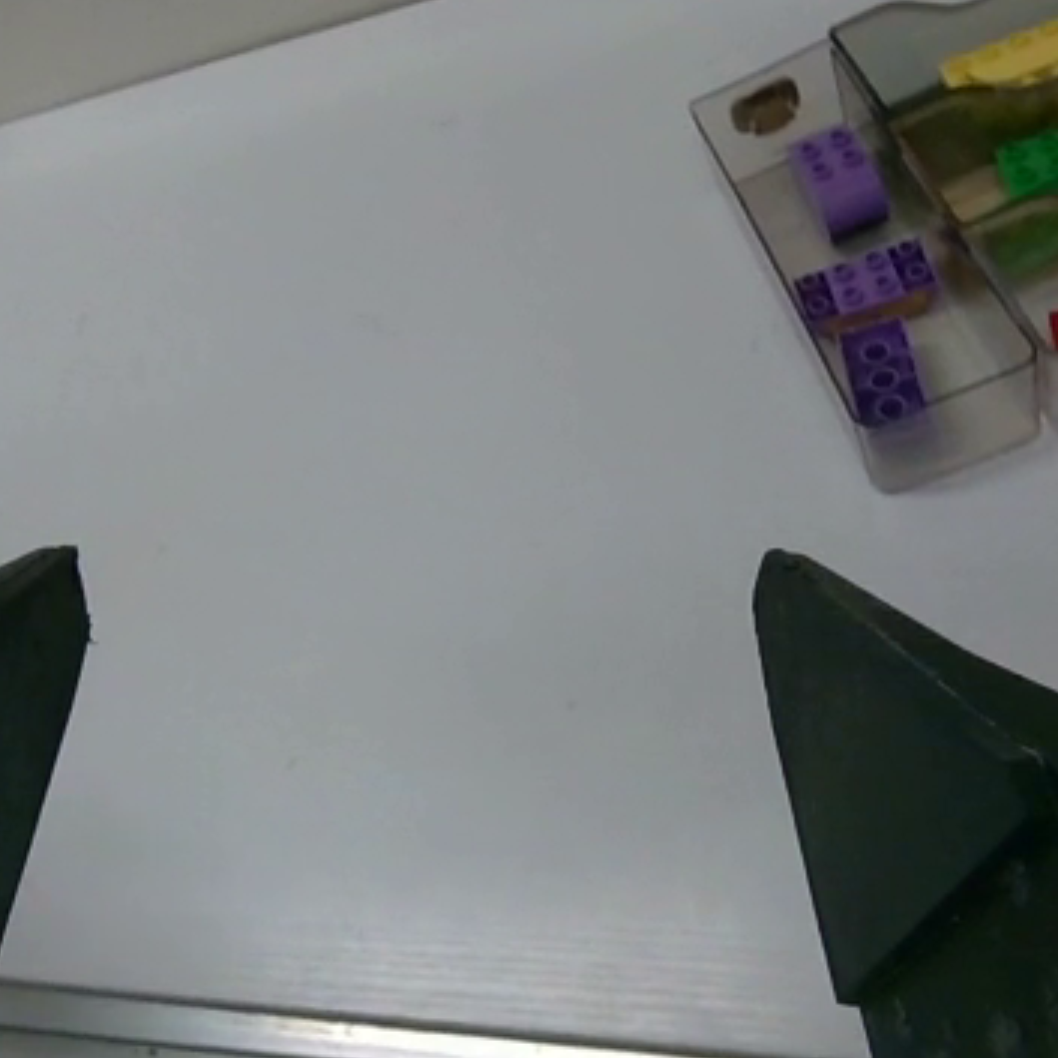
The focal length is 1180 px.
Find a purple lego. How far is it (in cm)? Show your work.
Location: (837, 178)
Endpoints: (817, 136), (863, 227)
Span in the image = sqrt((863 - 817)**2 + (227 - 136)**2) = 102 px
True span ~ 5.2 cm
Depth = focal length * true span / span in the image = 1180 * 5.2 / 102 = 60.2 cm
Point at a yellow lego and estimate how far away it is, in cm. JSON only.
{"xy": [1044, 52], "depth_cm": 60.3}
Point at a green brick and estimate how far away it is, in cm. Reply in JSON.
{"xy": [1038, 166], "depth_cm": 56.4}
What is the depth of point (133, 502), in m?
0.72
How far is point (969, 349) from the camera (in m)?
0.55
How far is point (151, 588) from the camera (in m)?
0.68
